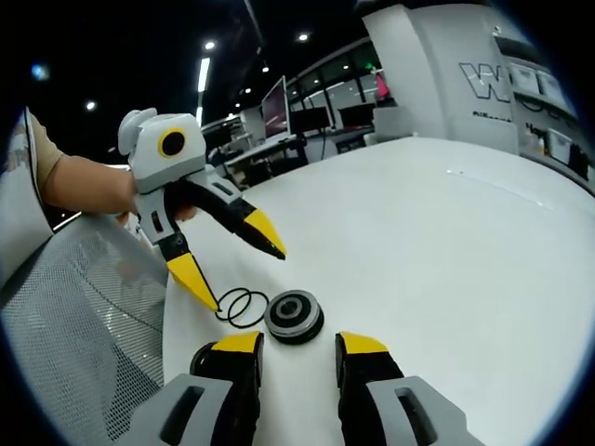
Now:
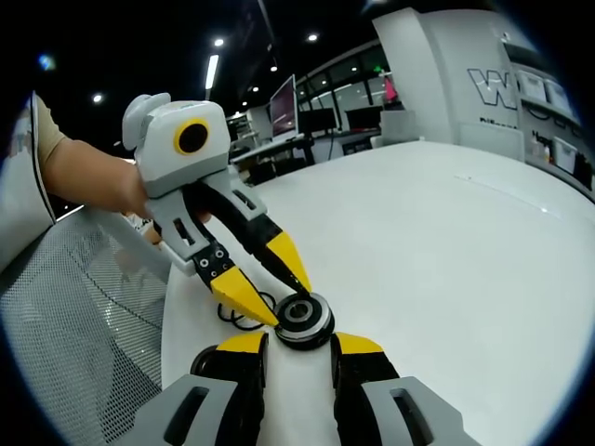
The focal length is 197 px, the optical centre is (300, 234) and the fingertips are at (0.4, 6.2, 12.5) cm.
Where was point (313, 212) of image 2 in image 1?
[307, 211]
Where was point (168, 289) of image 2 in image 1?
[167, 292]
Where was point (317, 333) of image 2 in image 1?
[306, 328]
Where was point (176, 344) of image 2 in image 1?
[176, 346]
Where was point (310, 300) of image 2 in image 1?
[300, 297]
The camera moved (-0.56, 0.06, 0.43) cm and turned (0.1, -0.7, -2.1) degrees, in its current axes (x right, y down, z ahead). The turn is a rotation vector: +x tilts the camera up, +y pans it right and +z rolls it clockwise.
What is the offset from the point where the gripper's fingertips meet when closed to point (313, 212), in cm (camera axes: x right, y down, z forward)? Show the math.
Same point in image 1: (307, 211)
Lens distortion: small
With the camera's turn undone = (307, 211) rotated by (-0.1, 0.7, 2.1) degrees = (310, 212)
Parallax in x = 310 − 313 = -3 px, too small to triangulate
Depth by eye ≈ 31.1 cm
Right of the camera = (x − centre x) × depth ÷ focal length = (313 − 300) × 31.1 ÷ 197 = 2.1 cm
Down from the camera = (y − centre y) × depth ÷ focal length = (212 − 234) × 31.1 ÷ 197 = -3.5 cm
From the fingertips = (right, down, depth) − fingertips = (2.1, -3.5, 31.1) − (0.4, 6.2, 12.5) = (1.7, -9.7, 18.6) cm
Would the fingertips close on that exact spot? no
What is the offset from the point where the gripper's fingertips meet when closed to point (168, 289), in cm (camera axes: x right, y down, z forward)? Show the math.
Same point in image 1: (167, 292)
Lens distortion: too large to triangulate
Depth by eye ≈ 21.6 cm
Right of the camera ≈ -17.9 cm
Down from the camera ≈ 7.5 cm
From the fingertips = (right, down, depth) − fingertips = (-17.9, 7.5, 21.6) − (0.4, 6.2, 12.5) = (-18.3, 1.3, 9.1) cm
Would the fingertips close on that exact spot? no
